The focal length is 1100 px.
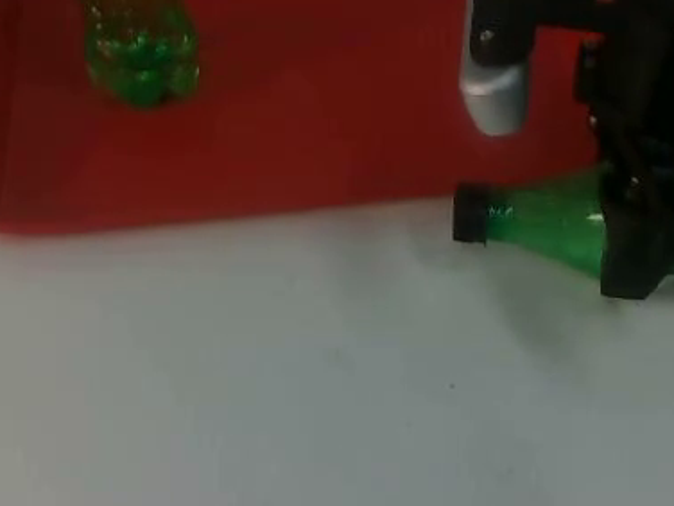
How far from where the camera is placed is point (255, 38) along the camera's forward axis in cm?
66.5

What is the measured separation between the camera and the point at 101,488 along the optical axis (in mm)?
454

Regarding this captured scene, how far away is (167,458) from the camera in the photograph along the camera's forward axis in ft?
1.519

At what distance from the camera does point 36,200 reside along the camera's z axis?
56.9cm

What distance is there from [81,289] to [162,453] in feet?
0.348

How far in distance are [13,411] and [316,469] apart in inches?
5.37

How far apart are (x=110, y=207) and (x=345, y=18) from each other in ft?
0.656

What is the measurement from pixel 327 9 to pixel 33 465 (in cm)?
34.3

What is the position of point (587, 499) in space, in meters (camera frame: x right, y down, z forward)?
(0.102, 0.101, 0.442)

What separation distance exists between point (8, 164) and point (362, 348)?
0.219 m

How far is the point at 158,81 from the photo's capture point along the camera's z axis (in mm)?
612

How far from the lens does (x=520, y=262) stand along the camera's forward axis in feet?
1.760

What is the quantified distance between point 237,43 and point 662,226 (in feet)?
1.047

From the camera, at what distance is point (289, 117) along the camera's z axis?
61.2 centimetres

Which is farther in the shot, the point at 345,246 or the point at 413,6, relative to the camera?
the point at 413,6

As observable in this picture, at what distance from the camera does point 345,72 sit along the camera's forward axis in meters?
0.639

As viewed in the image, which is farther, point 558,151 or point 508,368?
point 558,151

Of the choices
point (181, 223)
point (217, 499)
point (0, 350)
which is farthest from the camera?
point (181, 223)

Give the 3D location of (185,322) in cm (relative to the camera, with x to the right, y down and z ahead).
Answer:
(-7.1, 3.2, 51.6)

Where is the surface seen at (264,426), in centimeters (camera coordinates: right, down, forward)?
(-3.2, 7.5, 47.3)

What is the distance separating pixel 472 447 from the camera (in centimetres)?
46.1

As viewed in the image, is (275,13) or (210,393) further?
(275,13)

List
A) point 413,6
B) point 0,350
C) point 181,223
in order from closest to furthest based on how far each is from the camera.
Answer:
point 0,350 → point 181,223 → point 413,6
